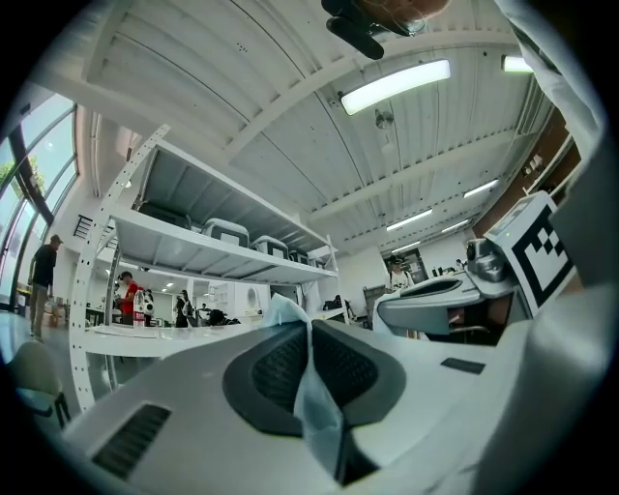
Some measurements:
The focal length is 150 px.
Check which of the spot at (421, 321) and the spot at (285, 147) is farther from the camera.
The spot at (285, 147)
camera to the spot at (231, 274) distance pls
1.12 meters
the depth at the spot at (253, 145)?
1.49 meters
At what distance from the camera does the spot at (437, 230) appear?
4.69 meters
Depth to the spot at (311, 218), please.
2.91 meters
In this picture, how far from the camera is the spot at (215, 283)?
4.83 meters
